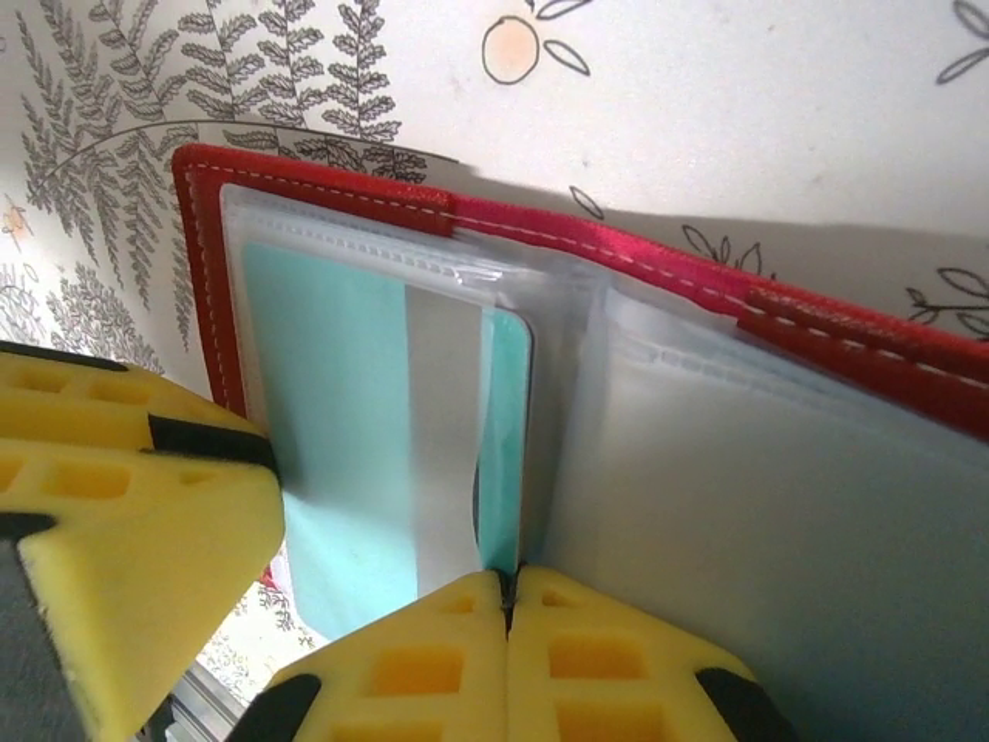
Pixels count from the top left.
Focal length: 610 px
the red card holder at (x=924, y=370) lateral offset from jaws - right: 4.0 centimetres
Camera frame vertical offset sign from the gripper axis for the red card holder - up
